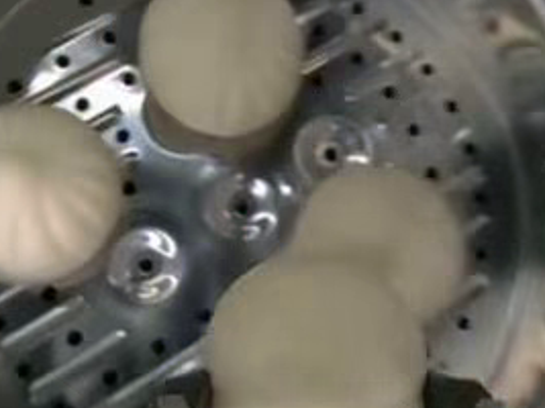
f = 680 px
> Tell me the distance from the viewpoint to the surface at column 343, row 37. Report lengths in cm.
33.8
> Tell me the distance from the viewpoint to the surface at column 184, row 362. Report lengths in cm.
29.9
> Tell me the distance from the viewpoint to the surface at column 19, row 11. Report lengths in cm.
31.9
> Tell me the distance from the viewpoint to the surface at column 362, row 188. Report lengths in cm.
28.9
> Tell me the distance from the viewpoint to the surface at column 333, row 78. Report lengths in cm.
33.3
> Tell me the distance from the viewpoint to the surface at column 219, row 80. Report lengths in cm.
29.2
